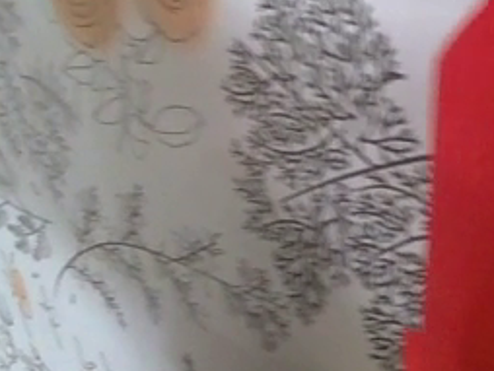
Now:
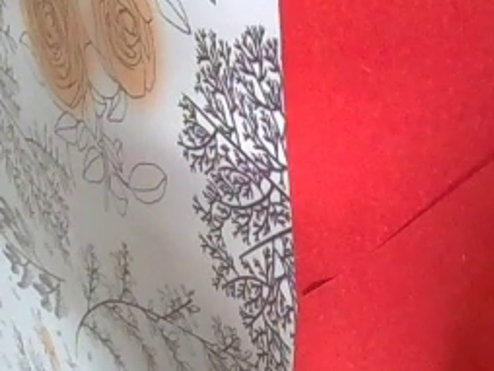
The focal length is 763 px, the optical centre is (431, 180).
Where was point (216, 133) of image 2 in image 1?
[271, 79]
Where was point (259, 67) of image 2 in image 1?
[334, 18]
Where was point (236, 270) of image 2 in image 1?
[275, 214]
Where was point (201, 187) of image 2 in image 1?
[244, 132]
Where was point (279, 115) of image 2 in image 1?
[350, 66]
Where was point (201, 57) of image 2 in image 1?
[264, 5]
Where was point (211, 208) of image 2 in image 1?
[252, 153]
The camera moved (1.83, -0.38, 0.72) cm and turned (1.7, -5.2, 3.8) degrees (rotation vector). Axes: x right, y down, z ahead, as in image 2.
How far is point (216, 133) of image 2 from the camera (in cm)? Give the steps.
Match in image 1: (271, 79)
Lens distortion: small
With the camera's turn undone = (271, 79) rotated by (-1.7, 5.2, -3.8) degrees = (337, 112)
Disparity in x = 337 - 216 = 121 px
Pixels from centre = 337 - 431 = -94 px
Depth = (focal length * move right - pixels from centre * move ahead) / disparity = (763 * 1.83 - (-94) * 0.72) / 121 = (1396.29 - (-67.68)) / 121 = 1463.97 / 121 = 12.1 cm
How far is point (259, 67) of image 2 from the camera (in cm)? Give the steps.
Match in image 1: (334, 18)
Lens distortion: small
With the camera's turn undone = (334, 18) rotated by (-1.7, 5.2, -3.8) degrees = (394, 47)
Disparity in x = 394 - 259 = 135 px
Pixels from centre = 394 - 431 = -37 px
Depth = (focal length * move right - pixels from centre * move ahead) / disparity = (763 * 1.83 - (-37) * 0.72) / 135 = (1396.29 - (-26.64)) / 135 = 1422.93 / 135 = 10.5 cm
